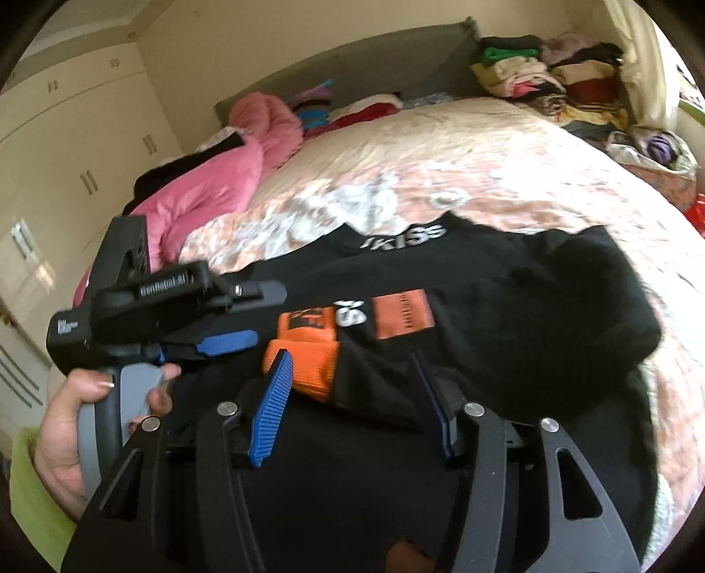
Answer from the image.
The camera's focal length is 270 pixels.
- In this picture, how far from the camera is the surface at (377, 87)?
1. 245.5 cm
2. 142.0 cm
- 2
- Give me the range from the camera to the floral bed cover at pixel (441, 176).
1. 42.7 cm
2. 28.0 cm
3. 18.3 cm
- 1
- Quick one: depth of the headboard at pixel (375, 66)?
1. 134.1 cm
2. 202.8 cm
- 1
